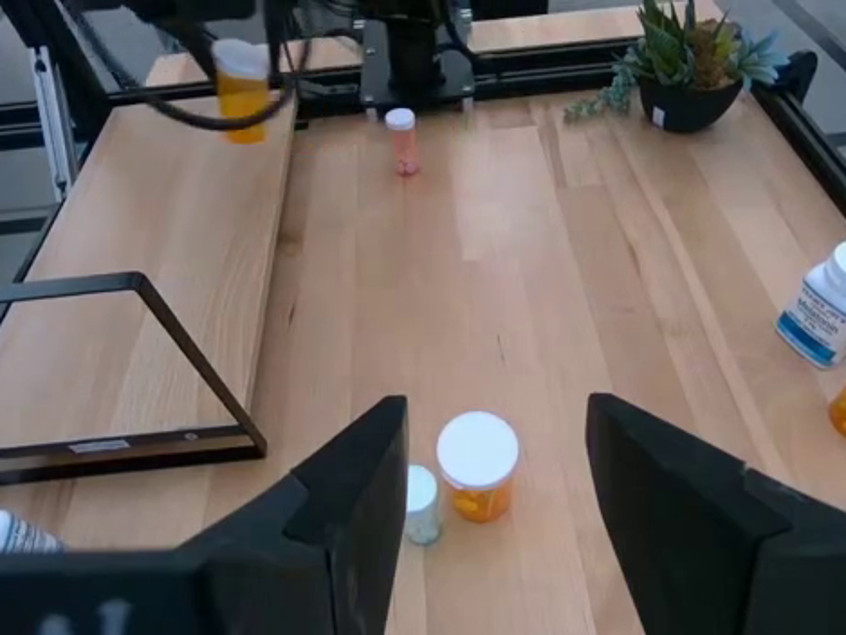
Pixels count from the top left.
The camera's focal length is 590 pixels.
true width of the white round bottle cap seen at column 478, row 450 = 0.045 m
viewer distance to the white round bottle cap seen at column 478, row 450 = 0.323 m
